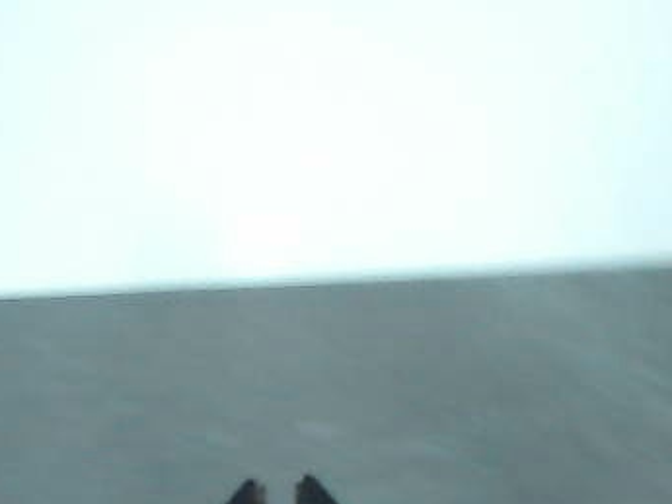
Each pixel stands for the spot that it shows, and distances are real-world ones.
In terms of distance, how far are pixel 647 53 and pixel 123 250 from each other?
45.5 centimetres

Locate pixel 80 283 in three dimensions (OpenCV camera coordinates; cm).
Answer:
(-21.3, 2.6, 72.7)

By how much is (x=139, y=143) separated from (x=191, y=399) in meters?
0.206

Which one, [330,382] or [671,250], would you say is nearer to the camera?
[330,382]

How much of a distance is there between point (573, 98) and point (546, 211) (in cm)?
10.2

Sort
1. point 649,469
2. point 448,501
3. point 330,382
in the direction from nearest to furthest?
point 448,501 → point 649,469 → point 330,382

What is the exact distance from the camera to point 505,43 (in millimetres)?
712

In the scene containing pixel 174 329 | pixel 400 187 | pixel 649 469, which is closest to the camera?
pixel 649 469

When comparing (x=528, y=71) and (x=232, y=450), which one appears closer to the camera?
(x=232, y=450)

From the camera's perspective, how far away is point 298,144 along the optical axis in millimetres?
712

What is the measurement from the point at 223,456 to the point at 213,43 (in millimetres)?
302

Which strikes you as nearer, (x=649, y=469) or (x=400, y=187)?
(x=649, y=469)

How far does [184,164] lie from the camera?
0.699m

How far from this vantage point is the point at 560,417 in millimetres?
637

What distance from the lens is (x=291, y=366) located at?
668 mm

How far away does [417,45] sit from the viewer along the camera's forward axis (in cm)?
69.6

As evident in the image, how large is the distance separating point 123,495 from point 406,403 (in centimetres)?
21.2

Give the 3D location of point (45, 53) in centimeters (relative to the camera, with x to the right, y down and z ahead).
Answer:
(-20.9, -14.3, 63.5)

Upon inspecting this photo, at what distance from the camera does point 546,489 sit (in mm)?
570

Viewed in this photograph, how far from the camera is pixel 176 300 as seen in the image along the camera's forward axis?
73.8 cm

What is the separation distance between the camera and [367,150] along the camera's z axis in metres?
0.729

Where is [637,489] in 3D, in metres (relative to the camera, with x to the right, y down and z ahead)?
(0.194, 0.153, 0.577)

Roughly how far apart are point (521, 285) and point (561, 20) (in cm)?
22.7
